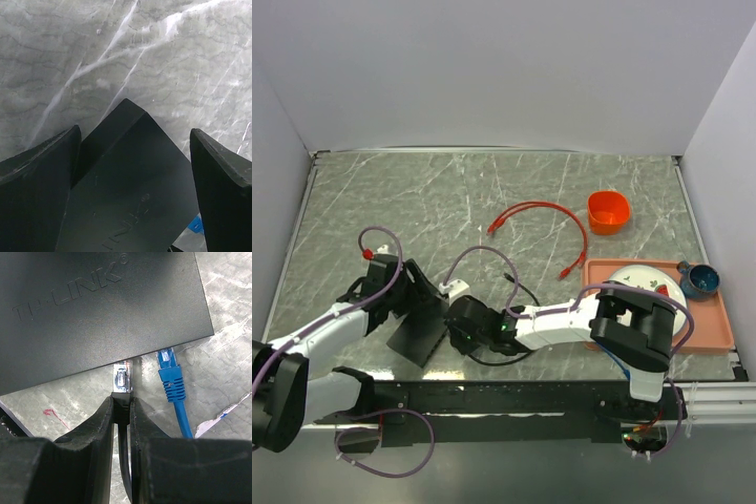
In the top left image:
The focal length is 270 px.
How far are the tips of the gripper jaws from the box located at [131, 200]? That's about 1.6 inches.
